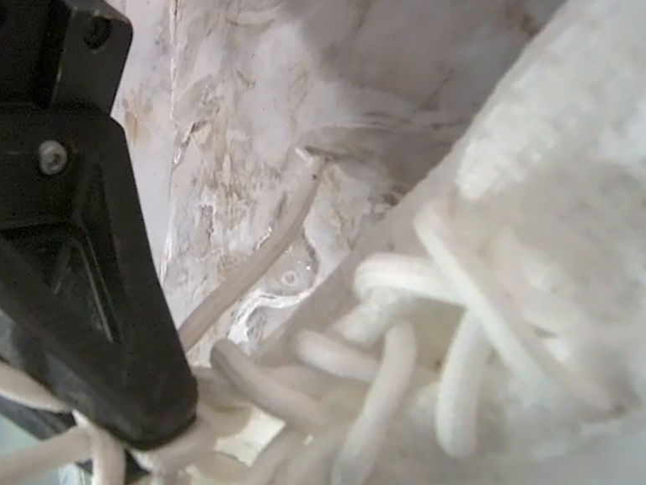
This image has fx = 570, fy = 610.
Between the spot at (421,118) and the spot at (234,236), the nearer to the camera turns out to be the spot at (421,118).
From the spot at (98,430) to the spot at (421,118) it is one hundred thirteen millimetres.
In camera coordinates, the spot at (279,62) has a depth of two hundred sixteen millimetres.
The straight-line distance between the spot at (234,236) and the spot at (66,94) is one hundred fourteen millimetres.
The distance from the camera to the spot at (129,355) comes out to ninety-four millimetres.
